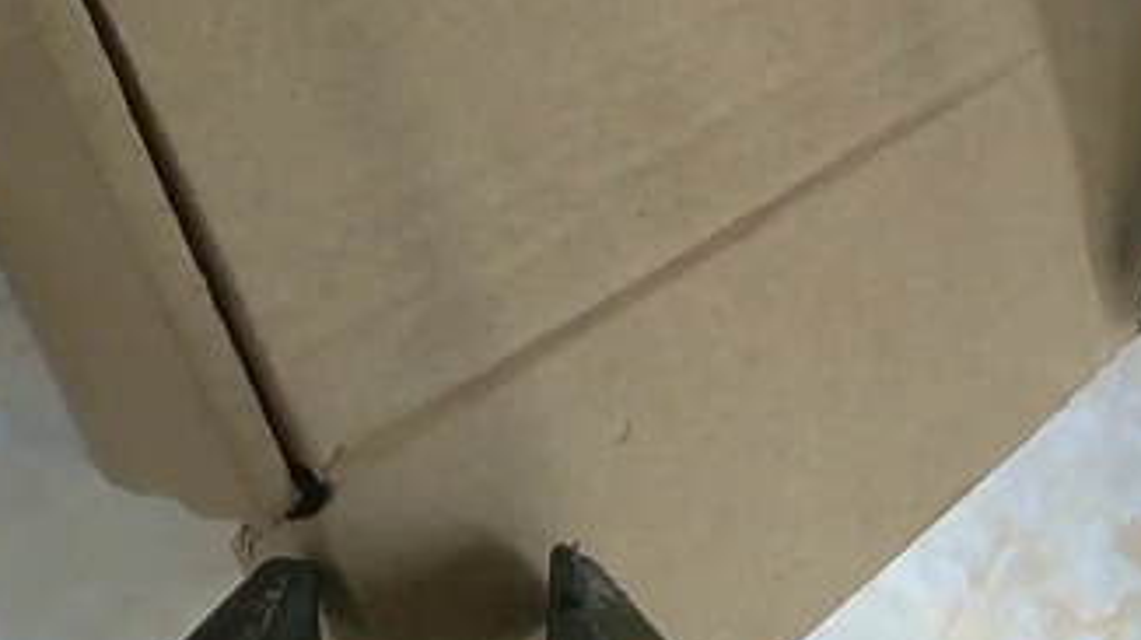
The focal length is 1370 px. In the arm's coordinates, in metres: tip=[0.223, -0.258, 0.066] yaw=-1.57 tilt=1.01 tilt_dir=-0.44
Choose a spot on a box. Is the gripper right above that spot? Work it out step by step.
Box: at (537, 47)
Where the gripper would land: (429, 590)
Error right in the image ~ 0.011 m
Error up in the image ~ 0.060 m
Image right, in the arm's axes = (cos(yaw), sin(yaw)) = (cos(-1.57), sin(-1.57)) = (0.001, -1.000)
Image up, in the arm's axes = (-sin(yaw), cos(yaw)) = (1.000, 0.001)
Move = error right * image right + error up * image up = 0.011 * (0.001, -1.000) + 0.060 * (1.000, 0.001) = (0.060, -0.011) m
Target = tip + move = (0.223, -0.258) + (0.060, -0.011) = (0.283, -0.269) m
Distance to move = sqrt(0.060**2 + (-0.011)**2) = 0.061 m
Lined up (within 0.02 m)? 0.061 >= 0.02, so no
